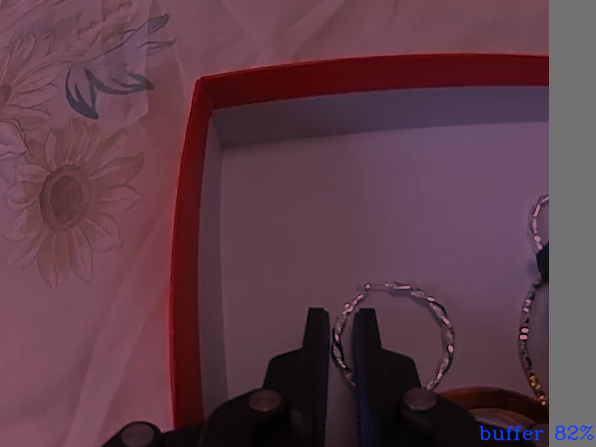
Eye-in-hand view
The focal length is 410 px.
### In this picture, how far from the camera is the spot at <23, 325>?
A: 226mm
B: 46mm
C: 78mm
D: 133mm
D

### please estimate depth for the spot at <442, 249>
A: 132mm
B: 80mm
A

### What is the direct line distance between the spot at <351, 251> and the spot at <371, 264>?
8mm.

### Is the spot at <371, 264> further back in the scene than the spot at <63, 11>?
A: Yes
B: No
B

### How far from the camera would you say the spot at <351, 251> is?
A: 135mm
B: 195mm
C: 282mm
A

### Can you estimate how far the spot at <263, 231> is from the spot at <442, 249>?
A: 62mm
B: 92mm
A

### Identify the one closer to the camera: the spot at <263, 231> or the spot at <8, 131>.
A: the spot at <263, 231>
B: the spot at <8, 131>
A

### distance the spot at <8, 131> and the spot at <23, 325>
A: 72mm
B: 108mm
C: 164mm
B

